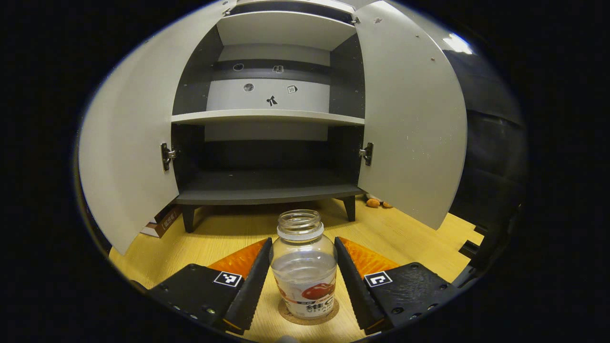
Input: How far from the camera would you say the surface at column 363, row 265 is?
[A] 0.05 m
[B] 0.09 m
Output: B
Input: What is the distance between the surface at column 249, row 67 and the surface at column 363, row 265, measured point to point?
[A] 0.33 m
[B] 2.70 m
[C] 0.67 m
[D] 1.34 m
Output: C
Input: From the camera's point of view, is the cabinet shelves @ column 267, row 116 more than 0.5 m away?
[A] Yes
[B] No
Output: B
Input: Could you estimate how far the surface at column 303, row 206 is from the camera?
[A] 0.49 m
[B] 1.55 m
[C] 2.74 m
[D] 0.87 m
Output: A
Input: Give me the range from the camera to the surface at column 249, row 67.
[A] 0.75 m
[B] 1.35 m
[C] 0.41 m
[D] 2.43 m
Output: C
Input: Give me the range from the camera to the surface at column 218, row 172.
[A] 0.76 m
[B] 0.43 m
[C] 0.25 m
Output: B
